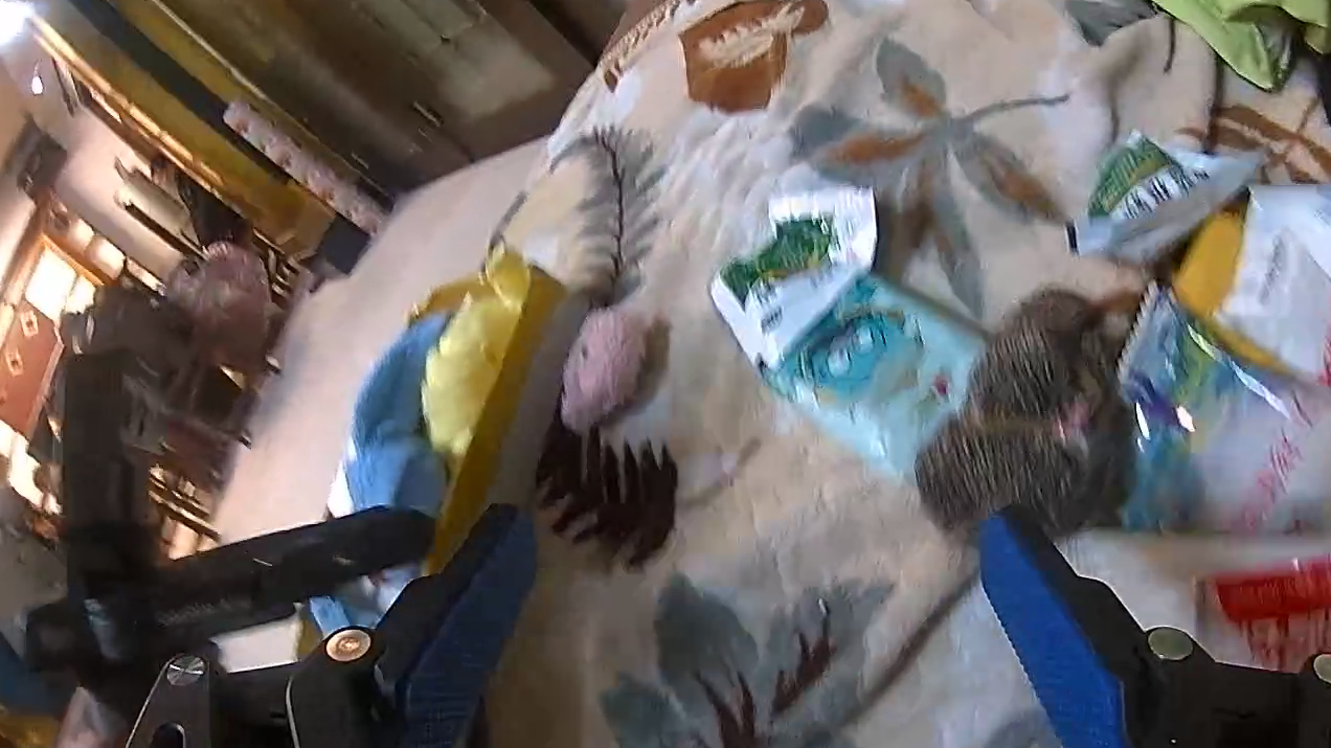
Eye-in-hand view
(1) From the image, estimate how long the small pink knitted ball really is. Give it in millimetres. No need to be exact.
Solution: 58 millimetres.
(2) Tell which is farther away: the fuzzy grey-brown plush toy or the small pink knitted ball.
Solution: The small pink knitted ball.
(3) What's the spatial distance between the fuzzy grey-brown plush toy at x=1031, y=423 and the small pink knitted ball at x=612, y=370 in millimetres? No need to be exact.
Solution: 182 millimetres.
